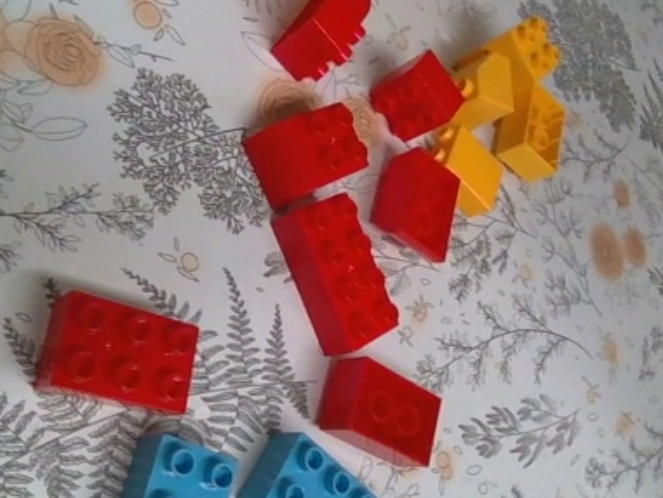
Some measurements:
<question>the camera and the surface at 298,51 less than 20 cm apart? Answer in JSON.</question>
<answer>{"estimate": false}</answer>
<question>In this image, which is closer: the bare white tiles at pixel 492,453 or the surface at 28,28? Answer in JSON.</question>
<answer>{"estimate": null}</answer>
